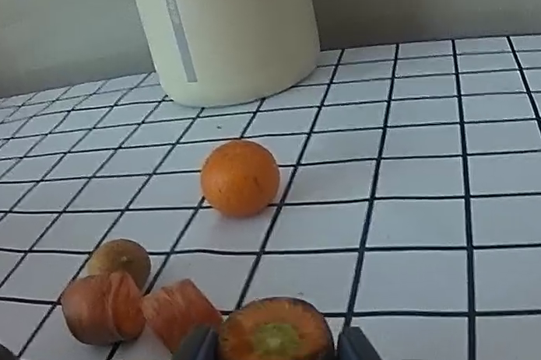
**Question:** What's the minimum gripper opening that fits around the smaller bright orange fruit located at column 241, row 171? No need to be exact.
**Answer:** 39 millimeters.

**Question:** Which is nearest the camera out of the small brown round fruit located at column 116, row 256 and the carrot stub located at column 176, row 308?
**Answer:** The carrot stub.

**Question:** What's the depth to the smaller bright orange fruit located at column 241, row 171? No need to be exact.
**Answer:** 279 millimeters.

